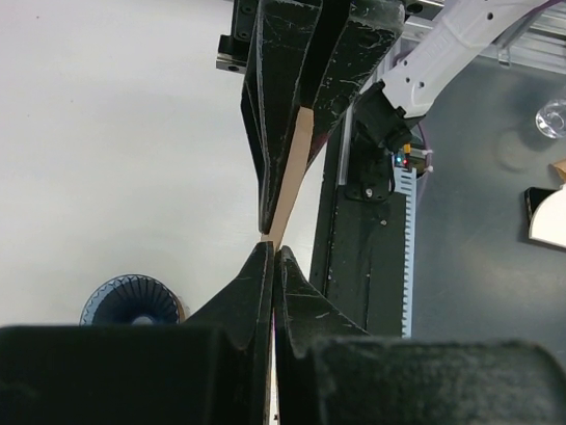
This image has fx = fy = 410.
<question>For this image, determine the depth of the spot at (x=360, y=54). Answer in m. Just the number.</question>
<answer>0.155</answer>
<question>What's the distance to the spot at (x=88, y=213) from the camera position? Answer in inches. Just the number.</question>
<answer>22.9</answer>
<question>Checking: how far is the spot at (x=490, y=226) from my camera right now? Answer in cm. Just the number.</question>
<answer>67.1</answer>
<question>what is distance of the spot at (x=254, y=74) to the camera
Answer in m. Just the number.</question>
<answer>0.196</answer>
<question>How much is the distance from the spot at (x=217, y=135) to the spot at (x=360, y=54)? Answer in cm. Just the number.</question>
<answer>52.2</answer>
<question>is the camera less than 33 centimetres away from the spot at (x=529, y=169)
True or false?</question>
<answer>False.</answer>
